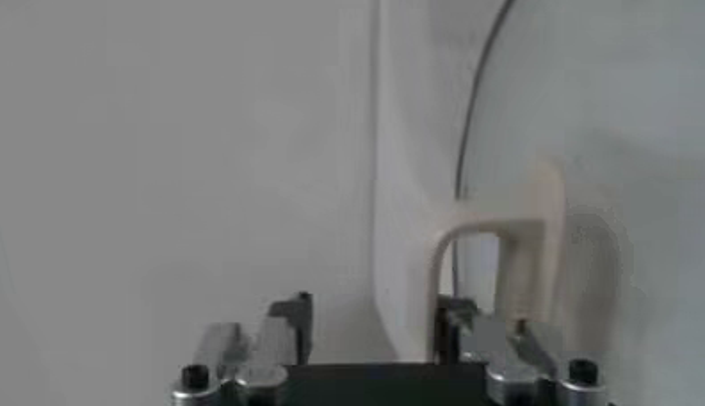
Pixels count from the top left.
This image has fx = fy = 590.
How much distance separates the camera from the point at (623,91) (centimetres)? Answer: 19.0 centimetres
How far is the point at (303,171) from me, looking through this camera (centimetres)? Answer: 59.8 centimetres
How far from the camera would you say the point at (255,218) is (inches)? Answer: 23.7 inches
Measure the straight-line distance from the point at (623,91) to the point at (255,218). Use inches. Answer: 18.0 inches
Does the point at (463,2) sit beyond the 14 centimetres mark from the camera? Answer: yes
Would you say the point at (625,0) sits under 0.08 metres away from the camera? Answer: no
